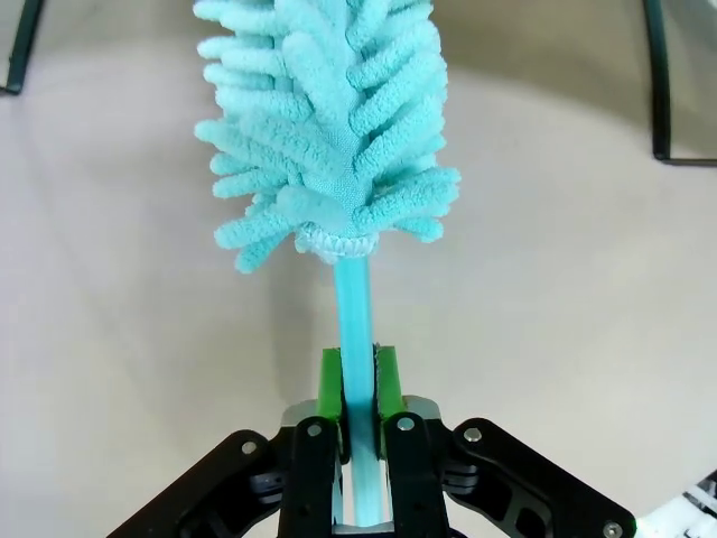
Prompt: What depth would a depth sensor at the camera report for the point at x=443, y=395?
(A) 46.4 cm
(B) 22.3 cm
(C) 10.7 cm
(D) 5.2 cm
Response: (B) 22.3 cm

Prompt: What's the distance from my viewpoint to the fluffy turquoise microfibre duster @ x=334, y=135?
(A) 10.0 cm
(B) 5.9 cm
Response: (A) 10.0 cm

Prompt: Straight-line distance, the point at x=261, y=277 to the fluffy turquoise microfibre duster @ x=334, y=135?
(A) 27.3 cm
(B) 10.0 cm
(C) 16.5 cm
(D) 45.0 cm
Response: (B) 10.0 cm

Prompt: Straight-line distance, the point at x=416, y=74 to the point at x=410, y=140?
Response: 1.8 cm

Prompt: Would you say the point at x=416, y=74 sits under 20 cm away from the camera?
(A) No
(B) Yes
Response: (B) Yes

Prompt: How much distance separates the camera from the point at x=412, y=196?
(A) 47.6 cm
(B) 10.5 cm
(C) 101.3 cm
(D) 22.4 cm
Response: (B) 10.5 cm

